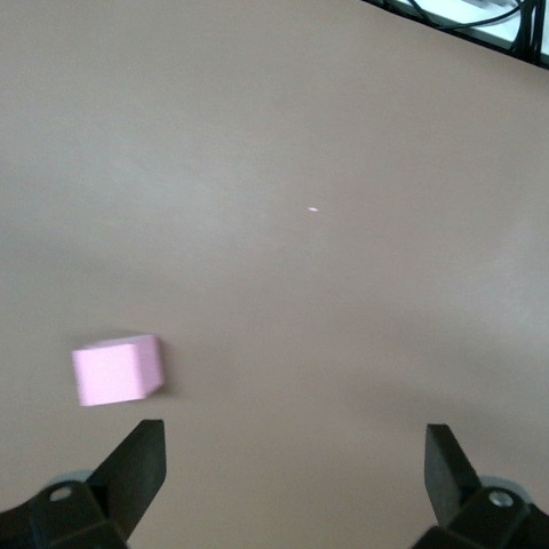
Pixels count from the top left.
> how far is the pink block at (118, 371) off the gripper centerline, left or right? Reply in plain English.
Centering the tool tip on the pink block at (118, 371) calls for a sideways translation of 205 millimetres left.
> Along the gripper's pointing direction, would the pink block at (118, 371) lie beyond a 600 millimetres advance? Write 1 for yes and 0 for no.
0
